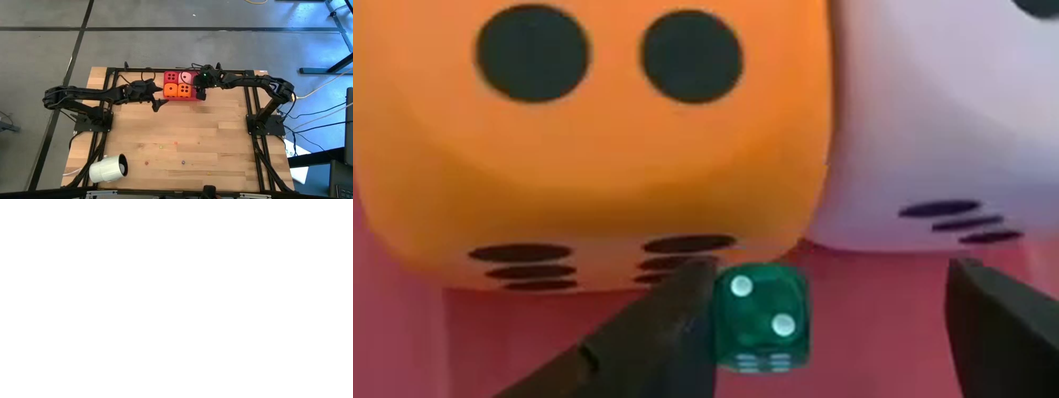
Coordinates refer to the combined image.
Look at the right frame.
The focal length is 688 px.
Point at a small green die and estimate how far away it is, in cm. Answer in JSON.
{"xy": [764, 318], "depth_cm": 10.2}
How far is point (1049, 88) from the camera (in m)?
0.133
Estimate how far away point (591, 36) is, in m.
0.114
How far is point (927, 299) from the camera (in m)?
0.196
